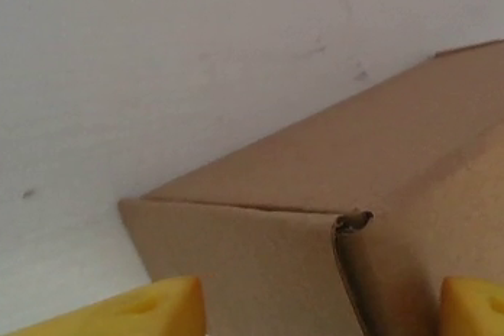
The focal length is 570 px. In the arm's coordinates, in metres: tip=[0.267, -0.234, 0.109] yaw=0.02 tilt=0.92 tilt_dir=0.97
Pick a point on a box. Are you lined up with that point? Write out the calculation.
Box: at (471, 166)
Going straight down, the gripper lands at: (332, 303)
Offset right in the image ~ 0.024 m
Offset up in the image ~ 0.023 m
Image right, in the arm's axes = (cos(yaw), sin(yaw)) = (cos(0.02), sin(0.02)) = (1.000, 0.020)
Image up, in the arm's axes = (-sin(yaw), cos(yaw)) = (-0.020, 1.000)
Move = offset right * image right + offset up * image up = 0.024 * (1.000, 0.020) + 0.023 * (-0.020, 1.000) = (0.024, 0.023) m
Goal = tip + move = (0.267, -0.234) + (0.024, 0.023) = (0.291, -0.211) m
Length of the move = sqrt(0.024**2 + 0.023**2) = 0.033 m
Lined up (within 0.02 m)? 0.033 >= 0.02, so no
